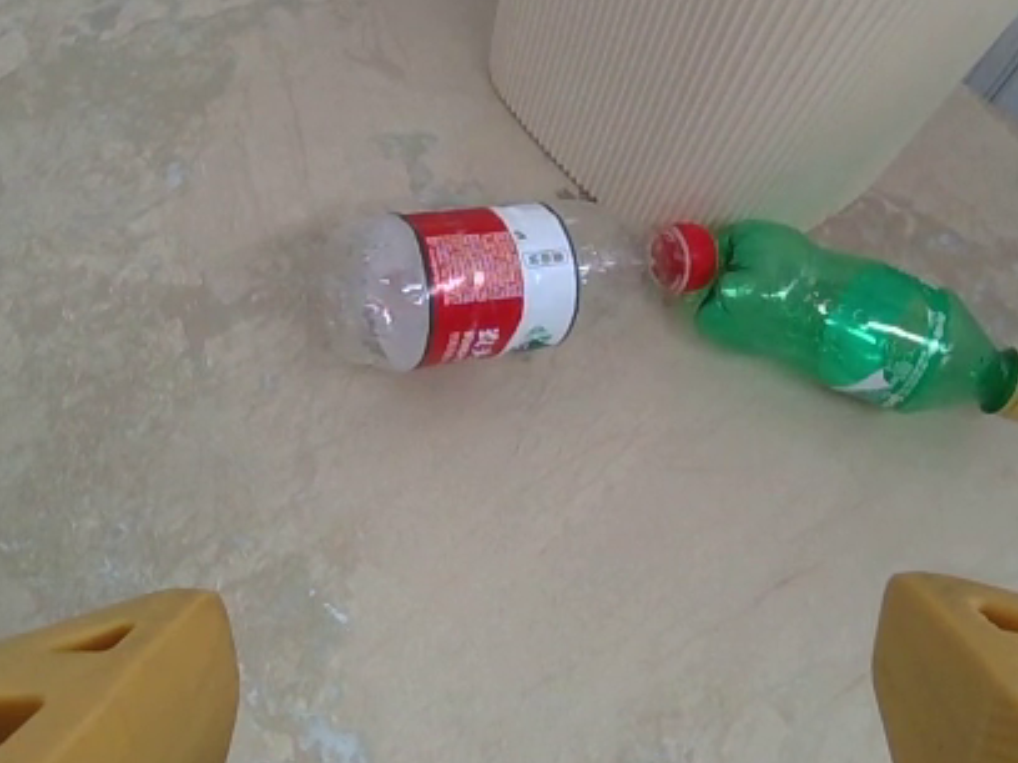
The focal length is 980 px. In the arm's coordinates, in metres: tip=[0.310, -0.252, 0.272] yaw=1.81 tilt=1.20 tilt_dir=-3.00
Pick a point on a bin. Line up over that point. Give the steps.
Bin: at (749, 26)
Going straight down, the gripper lands: below the image
Error right in the image ≈ 0.108 m
Error up in the image ≈ 0.292 m
Image right, in the arm's axes = (cos(yaw), sin(yaw)) = (cos(1.81), sin(1.81)) = (-0.237, 0.972)
Image up, in the arm's axes = (-sin(yaw), cos(yaw)) = (-0.972, -0.237)
Move = error right × image right + error up × image up = 0.108 × (-0.237, 0.972) + 0.292 × (-0.972, -0.237) = (-0.309, 0.036) m
Goal = tip + move = (0.310, -0.252) + (-0.309, 0.036) = (0.001, -0.216) m
Distance to move = √((-0.309)² + 0.036²) = 0.311 m
Lined up before moving (within 0.02 m)? 0.311 ≥ 0.02, so no
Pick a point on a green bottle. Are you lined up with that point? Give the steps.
Green bottle: at (849, 325)
Going straight down, the gripper lands: below the image
Error right in the image ≈ 0.187 m
Error up in the image ≈ 0.229 m
Image right, in the arm's axes = (cos(yaw), sin(yaw)) = (cos(1.81), sin(1.81)) = (-0.237, 0.972)
Image up, in the arm's axes = (-sin(yaw), cos(yaw)) = (-0.972, -0.237)
Move = error right × image right + error up × image up = 0.187 × (-0.237, 0.972) + 0.229 × (-0.972, -0.237) = (-0.267, 0.127) m
Goal = tip + move = (0.310, -0.252) + (-0.267, 0.127) = (0.043, -0.125) m
Distance to move = √((-0.267)² + 0.127²) = 0.296 m
Lined up (within 0.02 m)? 0.296 ≥ 0.02, so no
